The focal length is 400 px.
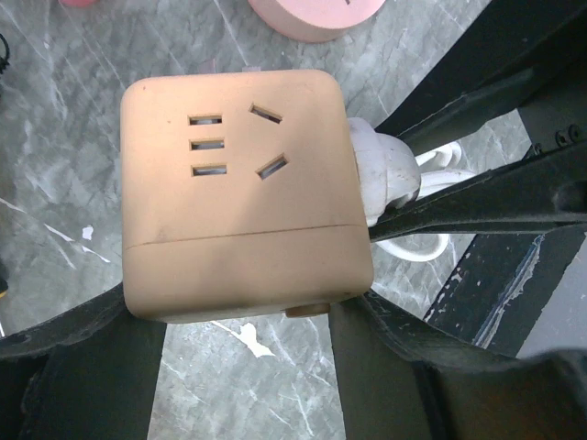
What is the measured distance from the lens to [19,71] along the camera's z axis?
20.2 centimetres

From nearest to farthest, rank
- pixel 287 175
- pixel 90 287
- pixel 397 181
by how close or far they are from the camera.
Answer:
pixel 287 175
pixel 397 181
pixel 90 287

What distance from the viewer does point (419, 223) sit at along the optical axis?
0.127 meters

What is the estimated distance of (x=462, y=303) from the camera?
352 millimetres

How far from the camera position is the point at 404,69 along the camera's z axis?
297mm

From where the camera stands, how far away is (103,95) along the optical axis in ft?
0.722

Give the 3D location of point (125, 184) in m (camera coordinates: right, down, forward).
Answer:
(-0.039, -0.008, 0.088)

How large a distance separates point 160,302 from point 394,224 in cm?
8.2

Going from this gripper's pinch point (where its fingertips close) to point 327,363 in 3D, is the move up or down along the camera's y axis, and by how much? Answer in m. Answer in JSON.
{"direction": "down", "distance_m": 0.092}

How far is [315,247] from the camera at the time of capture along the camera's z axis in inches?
3.53

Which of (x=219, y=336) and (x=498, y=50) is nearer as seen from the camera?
(x=498, y=50)

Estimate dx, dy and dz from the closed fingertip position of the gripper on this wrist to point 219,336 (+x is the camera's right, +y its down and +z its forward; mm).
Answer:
(-35, 62, 120)

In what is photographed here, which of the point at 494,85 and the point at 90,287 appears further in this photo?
the point at 90,287

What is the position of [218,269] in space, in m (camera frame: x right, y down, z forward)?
(-0.016, 0.011, 0.085)

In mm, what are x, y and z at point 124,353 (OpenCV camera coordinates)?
(-42, 33, 95)

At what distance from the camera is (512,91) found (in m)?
0.121

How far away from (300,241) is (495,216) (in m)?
0.057

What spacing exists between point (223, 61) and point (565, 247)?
35.6cm

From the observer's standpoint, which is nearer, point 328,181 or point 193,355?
point 328,181

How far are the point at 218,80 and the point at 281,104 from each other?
0.016 metres

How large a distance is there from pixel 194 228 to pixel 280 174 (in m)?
0.023

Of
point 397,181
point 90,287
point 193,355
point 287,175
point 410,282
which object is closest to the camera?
point 287,175

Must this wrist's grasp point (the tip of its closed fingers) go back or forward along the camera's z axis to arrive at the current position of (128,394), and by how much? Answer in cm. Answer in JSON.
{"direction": "back", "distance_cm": 5.0}

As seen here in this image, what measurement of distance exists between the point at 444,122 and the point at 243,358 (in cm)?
21.6

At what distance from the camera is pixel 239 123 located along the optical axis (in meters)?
0.094

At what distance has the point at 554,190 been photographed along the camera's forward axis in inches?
3.87

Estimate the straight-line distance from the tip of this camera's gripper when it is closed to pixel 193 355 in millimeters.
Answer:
145
